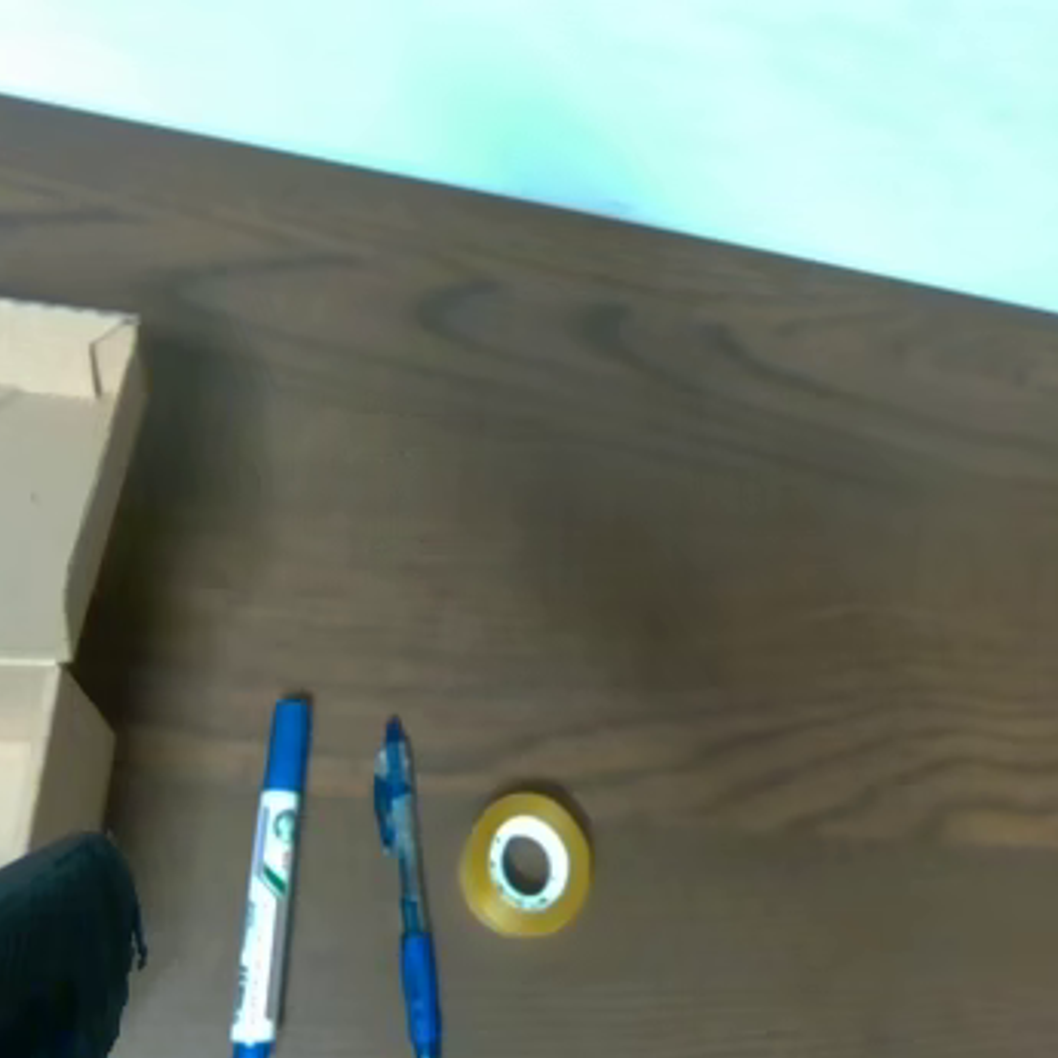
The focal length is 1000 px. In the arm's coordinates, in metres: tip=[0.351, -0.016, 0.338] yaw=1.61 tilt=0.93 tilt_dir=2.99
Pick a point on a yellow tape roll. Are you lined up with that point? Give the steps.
Yellow tape roll: at (519, 909)
Going straight down, the gripper lands at: (399, 1018)
Gap right in the picture: about 0.044 m
Gap up in the picture: about 0.041 m
Picture right, in the arm's axes = (cos(yaw), sin(yaw)) = (cos(1.61), sin(1.61)) = (-0.039, 0.999)
Picture up, in the arm's axes = (-sin(yaw), cos(yaw)) = (-0.999, -0.039)
Move = gap right * picture right + gap up * picture up = 0.044 * (-0.039, 0.999) + 0.041 * (-0.999, -0.039) = (-0.043, 0.042) m
Target = tip + move = (0.351, -0.016) + (-0.043, 0.042) = (0.308, 0.026) m
Distance to move = sqrt((-0.043)^2 + 0.042^2) = 0.060 m
Lined up (within 0.02 m)? 0.060 >= 0.02, so no
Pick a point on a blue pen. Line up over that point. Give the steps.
Blue pen: at (391, 765)
Going straight down, the gripper lands at: (399, 1018)
Gap right in the picture: about -0.014 m
Gap up in the picture: about 0.100 m
Picture right, in the arm's axes = (cos(yaw), sin(yaw)) = (cos(1.61), sin(1.61)) = (-0.039, 0.999)
Picture up, in the arm's axes = (-sin(yaw), cos(yaw)) = (-0.999, -0.039)
Move = gap right * picture right + gap up * picture up = -0.014 * (-0.039, 0.999) + 0.100 * (-0.999, -0.039) = (-0.099, -0.018) m
Target = tip + move = (0.351, -0.016) + (-0.099, -0.018) = (0.252, -0.034) m
Distance to move = sqrt((-0.099)^2 + (-0.018)^2) = 0.101 m
Lined up before moving (within 0.02 m)? 0.101 >= 0.02, so no
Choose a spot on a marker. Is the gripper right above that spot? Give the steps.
Marker: at (274, 841)
Going straight down, the gripper lands at: (399, 1018)
Gap right in the picture: about -0.057 m
Gap up in the picture: about 0.063 m
Picture right, in the arm's axes = (cos(yaw), sin(yaw)) = (cos(1.61), sin(1.61)) = (-0.039, 0.999)
Picture up, in the arm's axes = (-sin(yaw), cos(yaw)) = (-0.999, -0.039)
Move = gap right * picture right + gap up * picture up = -0.057 * (-0.039, 0.999) + 0.063 * (-0.999, -0.039) = (-0.061, -0.059) m
Target = tip + move = (0.351, -0.016) + (-0.061, -0.059) = (0.290, -0.075) m
Distance to move = sqrt((-0.061)^2 + (-0.059)^2) = 0.085 m
Lined up (within 0.02 m)? 0.085 >= 0.02, so no
